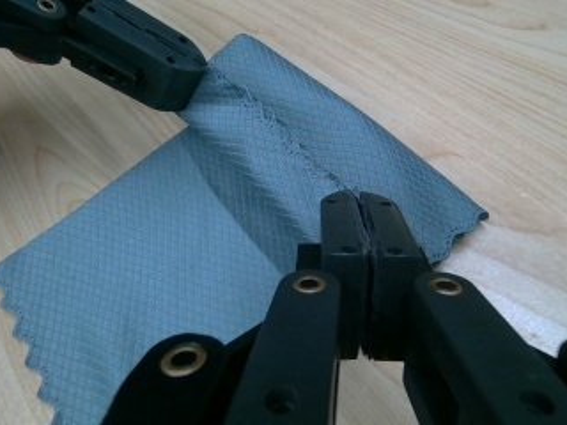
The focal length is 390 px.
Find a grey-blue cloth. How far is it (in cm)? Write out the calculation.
Location: (163, 261)
Endpoints: (5, 306), (381, 128)
Size in the image = sqrt((381 - 5)^2 + (306 - 128)^2) = 416 px
Real size ≈ 15.9 cm
Depth = focal length * real size / size in the image = 390 * 15.9 / 416 = 14.9 cm
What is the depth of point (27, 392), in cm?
13.0
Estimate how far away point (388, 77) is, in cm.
18.8
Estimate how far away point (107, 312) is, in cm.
14.1
